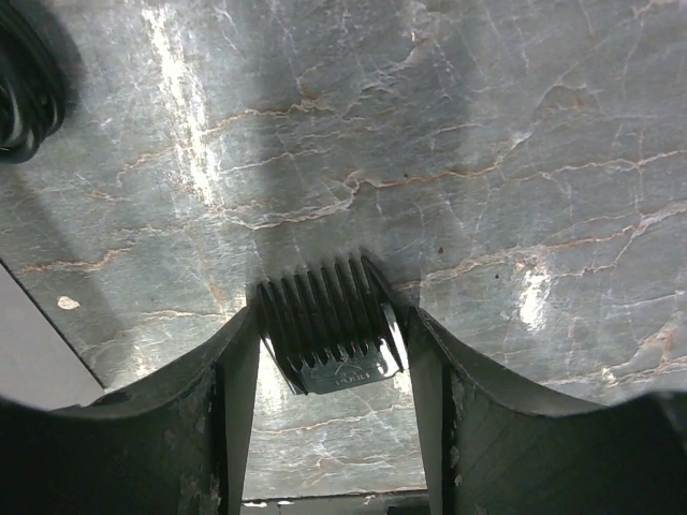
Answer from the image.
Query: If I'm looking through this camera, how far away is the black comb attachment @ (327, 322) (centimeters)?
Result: Approximately 14.5 centimeters.
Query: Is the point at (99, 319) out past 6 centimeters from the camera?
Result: yes
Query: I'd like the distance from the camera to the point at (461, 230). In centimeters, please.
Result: About 13.3 centimeters from the camera.
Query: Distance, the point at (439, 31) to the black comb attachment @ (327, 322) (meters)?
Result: About 0.093 meters apart.
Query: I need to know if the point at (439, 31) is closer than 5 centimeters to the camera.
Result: no
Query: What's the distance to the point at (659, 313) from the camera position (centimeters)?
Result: Close to 15.5 centimeters.
